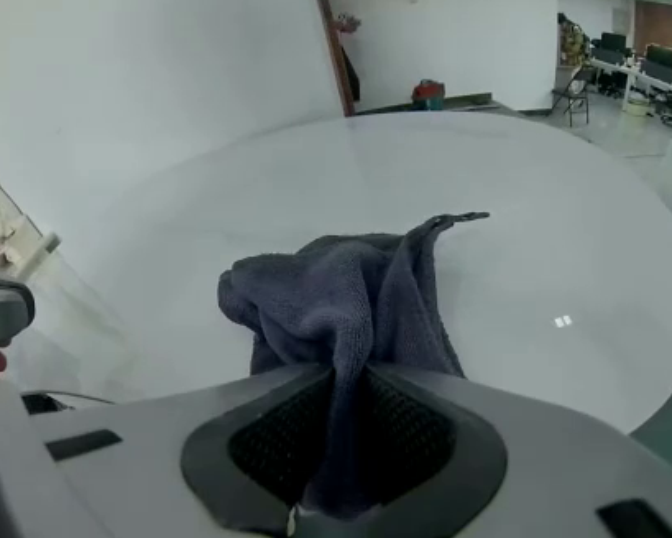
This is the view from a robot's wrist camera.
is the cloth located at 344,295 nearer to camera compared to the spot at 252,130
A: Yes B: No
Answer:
A
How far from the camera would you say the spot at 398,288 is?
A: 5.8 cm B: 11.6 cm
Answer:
B
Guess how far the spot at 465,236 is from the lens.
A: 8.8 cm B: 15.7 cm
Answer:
B
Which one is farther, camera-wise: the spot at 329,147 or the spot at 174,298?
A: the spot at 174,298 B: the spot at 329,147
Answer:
B
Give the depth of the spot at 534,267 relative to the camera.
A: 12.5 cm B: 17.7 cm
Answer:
A
